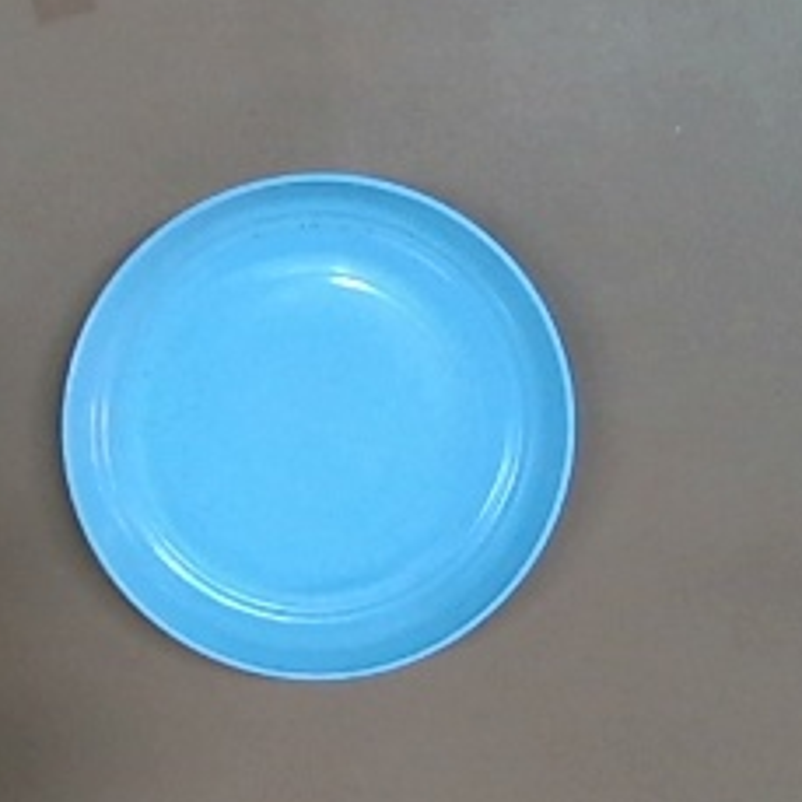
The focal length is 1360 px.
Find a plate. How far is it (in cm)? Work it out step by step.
Pixel: (323, 397)
Opposite edges: (64, 427), (576, 427)
Size in pixels = 576 − 64 = 512 px
Physical size ≈ 20.0 cm
Distance from the camera = focal length × physical size ÷ size in pixels = 1360 × 20.0 ÷ 512 = 53.1 cm
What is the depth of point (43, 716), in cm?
56.8
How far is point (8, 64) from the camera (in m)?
0.528
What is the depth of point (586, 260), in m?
0.541
